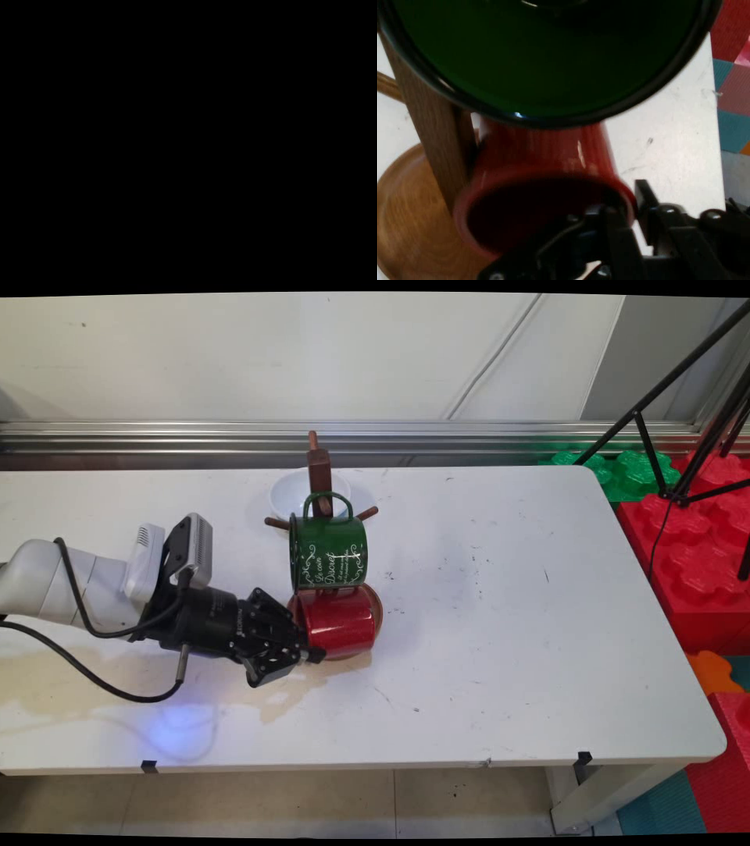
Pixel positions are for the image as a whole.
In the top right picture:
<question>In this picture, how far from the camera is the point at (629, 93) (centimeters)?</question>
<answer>10.8 cm.</answer>
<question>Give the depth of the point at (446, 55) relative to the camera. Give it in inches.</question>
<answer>4.3 in.</answer>
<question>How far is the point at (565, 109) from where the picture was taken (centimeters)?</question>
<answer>11.7 cm.</answer>
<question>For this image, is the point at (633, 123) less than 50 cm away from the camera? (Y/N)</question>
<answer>Y.</answer>
